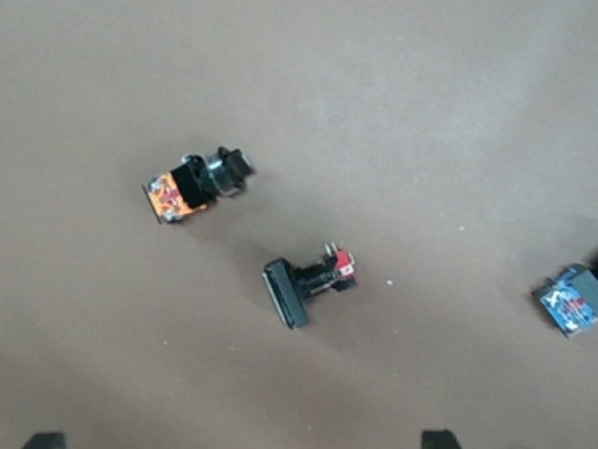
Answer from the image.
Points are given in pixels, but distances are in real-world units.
The direct distance between the spot at (221, 42) and the spot at (202, 136) works out to 7.2 cm.
Judging by eye, the spot at (212, 10) is 46.5 cm from the camera.
Measured from the camera, the spot at (202, 136) is 47.3 cm away.
From where the picture was taken, the spot at (139, 430) is about 49.5 cm away.
Measured from the camera, the spot at (221, 42) is 46.6 cm away.
